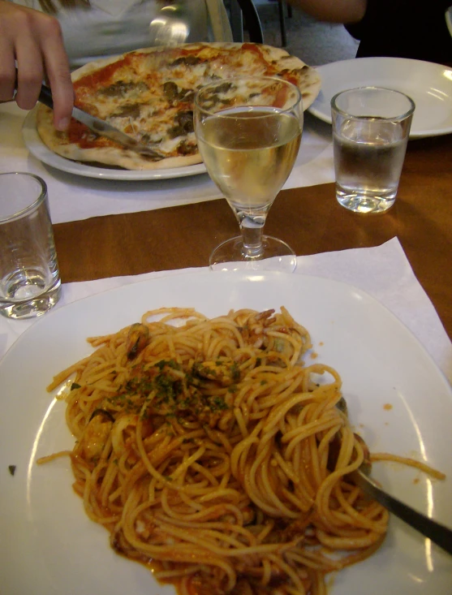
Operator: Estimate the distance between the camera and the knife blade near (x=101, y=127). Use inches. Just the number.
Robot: 28.2
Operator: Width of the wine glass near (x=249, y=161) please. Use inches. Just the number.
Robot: 2.7
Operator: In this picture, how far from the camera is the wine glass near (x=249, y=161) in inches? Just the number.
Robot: 22.9
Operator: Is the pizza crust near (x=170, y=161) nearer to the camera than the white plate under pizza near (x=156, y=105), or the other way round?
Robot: pizza crust
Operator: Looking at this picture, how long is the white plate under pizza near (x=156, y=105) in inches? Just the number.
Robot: 11.5
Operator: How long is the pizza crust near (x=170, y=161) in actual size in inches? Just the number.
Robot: 10.1
